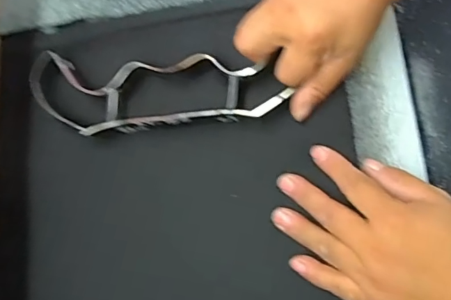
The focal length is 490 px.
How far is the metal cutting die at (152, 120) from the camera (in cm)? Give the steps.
Edge pixels: (30, 87), (295, 92)
Actual span ≈ 22.1 cm
Apparent span = √((295 − 30)² + (92 − 87)²) = 265 px
Distance = focal length × actual span ÷ apparent span = 490 × 22.1 ÷ 265 = 40.9 cm
